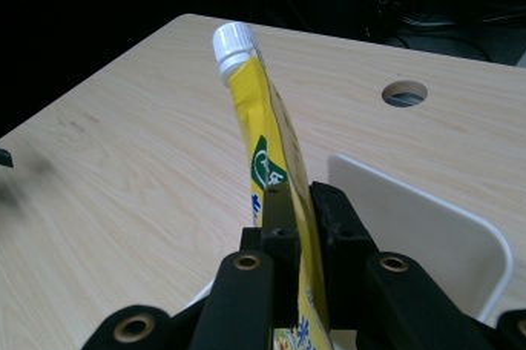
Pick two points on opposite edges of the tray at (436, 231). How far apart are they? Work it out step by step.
Real size ~ 12.2 cm
Opposite edges: (329, 156), (506, 289)
Apparent size = sqrt((506 - 329)**2 + (289 - 156)**2) = 221 px
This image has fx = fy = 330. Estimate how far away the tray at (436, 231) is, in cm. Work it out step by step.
Depth = focal length * real size / apparent size = 330 * 12.2 / 221 = 18.2 cm
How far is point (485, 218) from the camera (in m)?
0.264
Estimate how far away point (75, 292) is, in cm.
32.5
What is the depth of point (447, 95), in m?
0.359
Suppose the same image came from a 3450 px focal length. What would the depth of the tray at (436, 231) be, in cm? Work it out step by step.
Depth = focal length * real size / apparent size = 3450 * 12.2 / 221 = 190.5 cm
